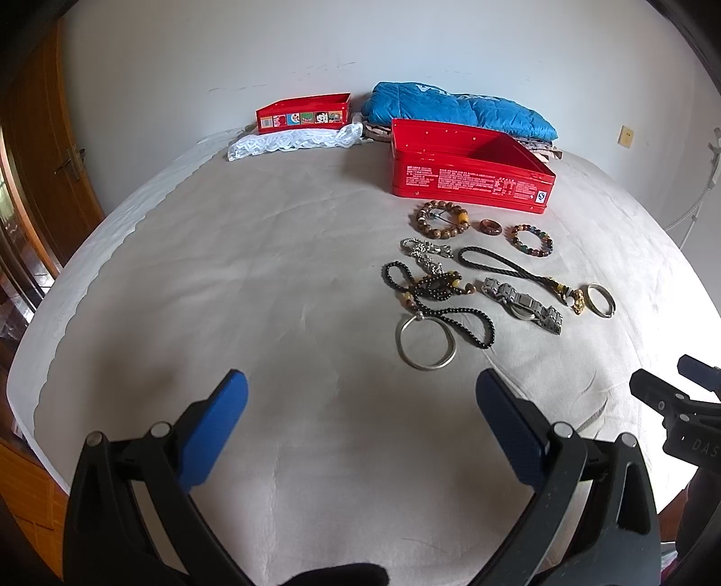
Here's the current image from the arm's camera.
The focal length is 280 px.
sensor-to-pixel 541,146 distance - 0.51 m
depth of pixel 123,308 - 0.24 m
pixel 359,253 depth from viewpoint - 0.28 m
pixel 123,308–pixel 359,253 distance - 0.29 m
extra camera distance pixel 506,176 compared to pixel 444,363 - 0.13 m
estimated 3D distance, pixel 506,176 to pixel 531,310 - 0.21 m
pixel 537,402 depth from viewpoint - 0.17 m
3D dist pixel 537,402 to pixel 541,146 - 0.66 m
